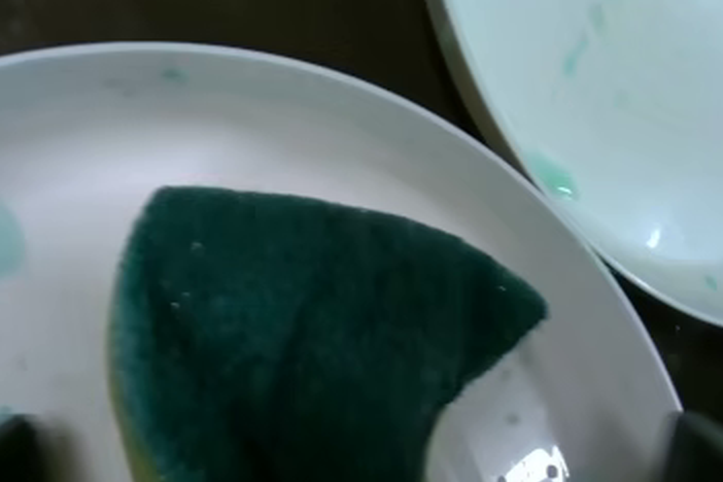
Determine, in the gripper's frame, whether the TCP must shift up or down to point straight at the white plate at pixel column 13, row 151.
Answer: up
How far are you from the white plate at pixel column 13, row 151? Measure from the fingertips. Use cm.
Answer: 6.7
